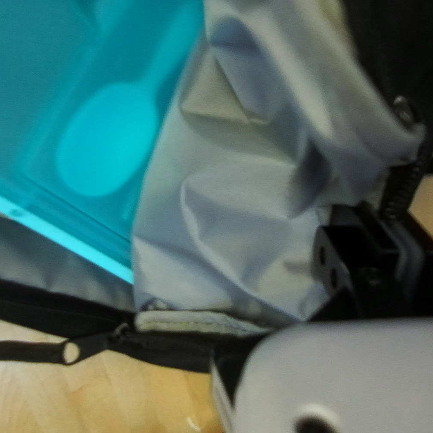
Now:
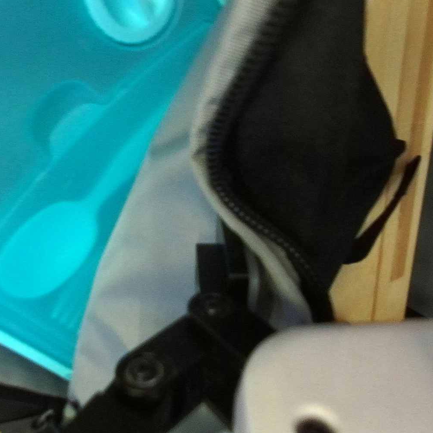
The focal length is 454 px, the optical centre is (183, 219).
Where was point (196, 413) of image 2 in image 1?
moved
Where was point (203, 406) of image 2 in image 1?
moved
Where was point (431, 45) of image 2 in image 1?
out of view
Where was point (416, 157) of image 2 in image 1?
out of view
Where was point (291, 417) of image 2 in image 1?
on the gripper
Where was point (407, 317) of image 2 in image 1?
out of view
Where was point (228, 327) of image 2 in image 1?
on the gripper
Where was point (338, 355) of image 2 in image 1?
on the gripper
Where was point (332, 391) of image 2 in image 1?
on the gripper
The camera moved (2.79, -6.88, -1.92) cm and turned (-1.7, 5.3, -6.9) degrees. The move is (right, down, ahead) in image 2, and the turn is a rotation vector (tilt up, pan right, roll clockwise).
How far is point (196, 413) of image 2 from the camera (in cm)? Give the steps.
In image 1: it moved, so can't triangulate
Depth ≈ 11.1 cm
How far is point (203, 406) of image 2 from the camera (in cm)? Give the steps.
In image 1: it moved, so can't triangulate
Depth ≈ 11.2 cm
